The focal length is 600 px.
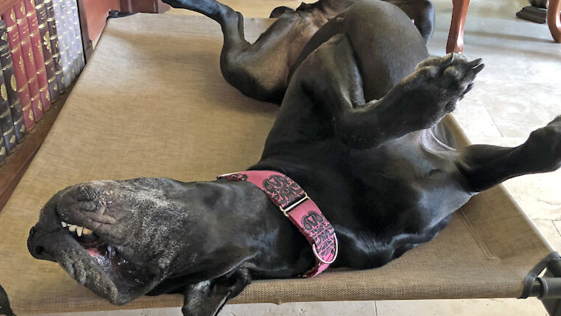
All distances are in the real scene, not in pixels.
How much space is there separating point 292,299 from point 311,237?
119 millimetres

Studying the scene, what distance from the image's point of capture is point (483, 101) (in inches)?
103

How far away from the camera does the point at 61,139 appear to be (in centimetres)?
154

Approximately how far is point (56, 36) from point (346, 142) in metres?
1.15

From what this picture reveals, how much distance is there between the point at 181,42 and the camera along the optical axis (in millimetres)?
2153

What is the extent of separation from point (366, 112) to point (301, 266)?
30cm

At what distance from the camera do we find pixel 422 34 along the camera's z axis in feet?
5.56

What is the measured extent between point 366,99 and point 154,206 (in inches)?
21.8

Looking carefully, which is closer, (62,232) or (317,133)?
(62,232)

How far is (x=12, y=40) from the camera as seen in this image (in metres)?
1.54

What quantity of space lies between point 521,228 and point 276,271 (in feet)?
1.75

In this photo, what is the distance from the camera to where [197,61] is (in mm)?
2069

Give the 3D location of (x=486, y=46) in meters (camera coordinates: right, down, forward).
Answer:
(1.13, -0.61, 3.29)

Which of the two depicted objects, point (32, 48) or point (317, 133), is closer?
point (317, 133)

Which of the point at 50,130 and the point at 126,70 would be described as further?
the point at 126,70

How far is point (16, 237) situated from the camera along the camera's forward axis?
1210 millimetres

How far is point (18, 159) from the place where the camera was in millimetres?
1569

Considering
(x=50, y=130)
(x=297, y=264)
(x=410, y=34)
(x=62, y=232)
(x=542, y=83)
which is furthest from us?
(x=542, y=83)

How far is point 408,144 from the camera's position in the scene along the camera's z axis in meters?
1.21

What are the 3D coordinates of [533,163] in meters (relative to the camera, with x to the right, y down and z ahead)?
(0.47, 0.01, 1.10)

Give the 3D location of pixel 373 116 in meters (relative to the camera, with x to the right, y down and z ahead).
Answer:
(0.16, -0.07, 1.04)

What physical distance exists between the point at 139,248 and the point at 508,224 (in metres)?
0.78

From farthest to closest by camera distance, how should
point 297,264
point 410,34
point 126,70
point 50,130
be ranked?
1. point 126,70
2. point 50,130
3. point 410,34
4. point 297,264
